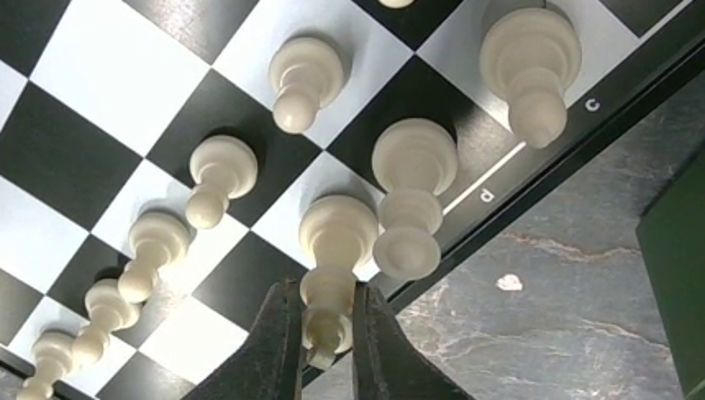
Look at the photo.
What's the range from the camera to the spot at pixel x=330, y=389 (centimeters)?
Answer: 14 centimeters
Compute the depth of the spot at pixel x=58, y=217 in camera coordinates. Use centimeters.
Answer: 19 centimeters
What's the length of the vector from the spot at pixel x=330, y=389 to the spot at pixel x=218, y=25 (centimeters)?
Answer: 8 centimeters
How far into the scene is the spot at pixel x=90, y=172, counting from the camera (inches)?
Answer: 7 inches
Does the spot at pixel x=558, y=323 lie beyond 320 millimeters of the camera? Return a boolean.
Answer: False
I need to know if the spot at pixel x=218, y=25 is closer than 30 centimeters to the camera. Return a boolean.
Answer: True
